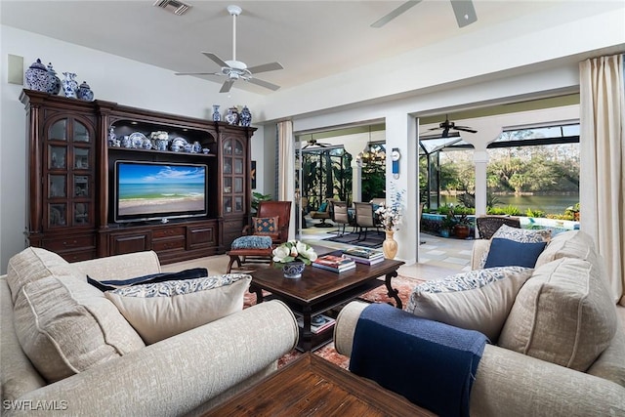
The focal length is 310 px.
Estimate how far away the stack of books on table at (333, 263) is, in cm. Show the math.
Edges: (312, 262), (355, 264)
Real size ≈ 40.2 cm
Size in the image = √((355 - 312)² + (264 - 262)²) = 43 px
Depth = focal length × real size / size in the image = 310 × 40.2 / 43 = 289.8 cm
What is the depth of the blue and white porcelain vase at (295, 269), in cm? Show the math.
Edges: (283, 268), (305, 268)
Real size ≈ 18.1 cm
Size in the image = 305 - 283 = 22 px
Depth = focal length × real size / size in the image = 310 × 18.1 / 22 = 255.0 cm
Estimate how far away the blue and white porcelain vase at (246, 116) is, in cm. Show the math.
Edges: (246, 105), (245, 126)
Real size ≈ 40.0 cm
Size in the image = √((246 - 245)² + (126 - 105)²) = 21 px
Depth = focal length × real size / size in the image = 310 × 40.0 / 21 = 590.5 cm
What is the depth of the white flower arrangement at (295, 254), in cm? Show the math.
Edges: (272, 252), (317, 255)
Real size ≈ 36.0 cm
Size in the image = √((317 - 272)² + (255 - 252)²) = 45 px
Depth = focal length × real size / size in the image = 310 × 36.0 / 45 = 248.0 cm
